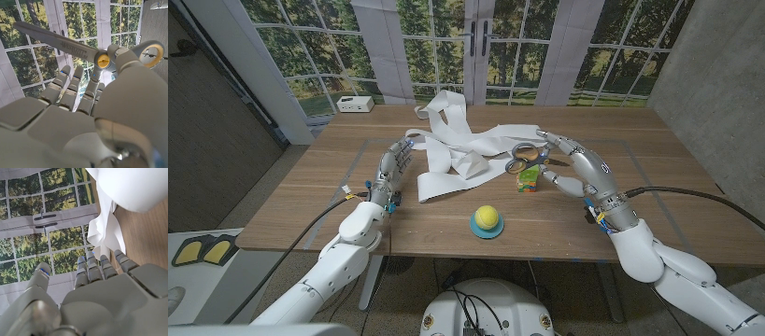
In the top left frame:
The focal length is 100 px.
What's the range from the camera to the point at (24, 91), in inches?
26.4 in
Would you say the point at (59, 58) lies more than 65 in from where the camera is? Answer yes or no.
no
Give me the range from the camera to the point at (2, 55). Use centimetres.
56.9 cm
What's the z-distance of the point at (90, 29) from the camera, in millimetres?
747 mm
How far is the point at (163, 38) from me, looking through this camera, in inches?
66.3 in
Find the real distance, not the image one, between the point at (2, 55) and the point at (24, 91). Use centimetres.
20.4 cm
